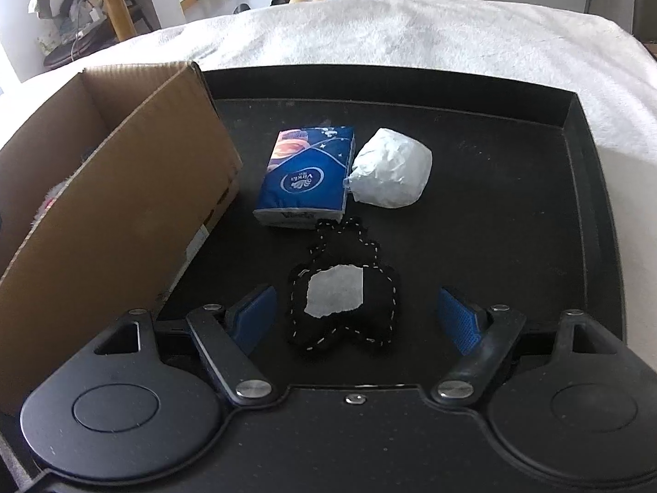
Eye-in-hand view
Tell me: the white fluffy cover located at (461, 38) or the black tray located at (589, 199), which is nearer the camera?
black tray

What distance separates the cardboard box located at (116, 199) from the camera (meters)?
0.114

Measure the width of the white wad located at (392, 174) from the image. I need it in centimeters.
3.9

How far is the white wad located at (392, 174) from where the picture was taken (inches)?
6.3

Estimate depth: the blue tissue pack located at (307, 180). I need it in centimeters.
17.1

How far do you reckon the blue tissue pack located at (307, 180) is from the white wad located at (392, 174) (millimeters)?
43

